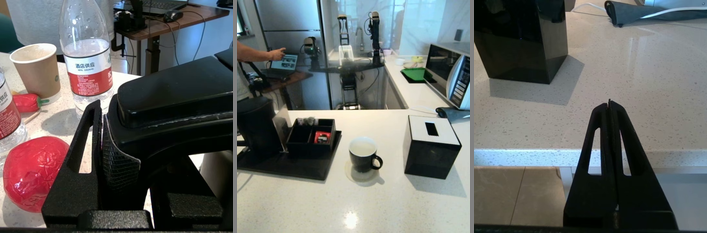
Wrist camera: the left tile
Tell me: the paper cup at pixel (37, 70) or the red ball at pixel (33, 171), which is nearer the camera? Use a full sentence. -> When the paper cup at pixel (37, 70) and the red ball at pixel (33, 171) are compared by distance to the camera, the closer is the red ball.
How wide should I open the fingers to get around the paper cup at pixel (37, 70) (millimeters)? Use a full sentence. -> The span of the paper cup at pixel (37, 70) from edge to edge is 66 mm.
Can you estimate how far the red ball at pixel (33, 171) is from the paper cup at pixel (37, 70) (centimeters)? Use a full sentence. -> The paper cup at pixel (37, 70) and the red ball at pixel (33, 171) sit about 20.4 cm from each other.
